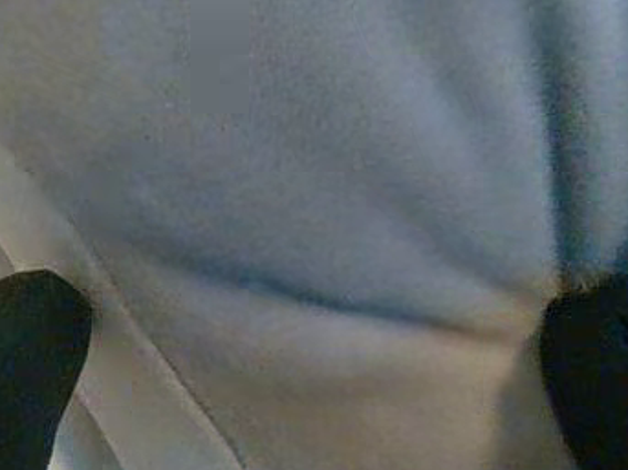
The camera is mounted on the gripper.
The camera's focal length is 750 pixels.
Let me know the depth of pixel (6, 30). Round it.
approximately 8cm

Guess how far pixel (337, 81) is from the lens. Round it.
approximately 8cm

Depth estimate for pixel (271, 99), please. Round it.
approximately 8cm

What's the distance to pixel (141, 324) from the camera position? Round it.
approximately 9cm

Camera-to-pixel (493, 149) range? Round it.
approximately 9cm

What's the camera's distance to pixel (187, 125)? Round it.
approximately 8cm

